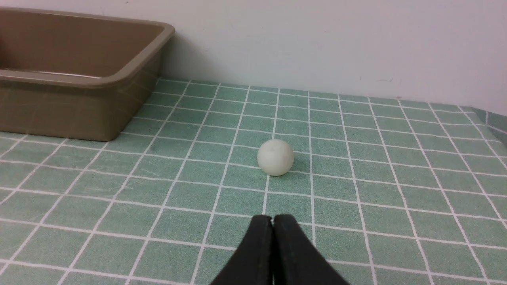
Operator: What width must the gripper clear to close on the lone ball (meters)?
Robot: approx. 0.041 m
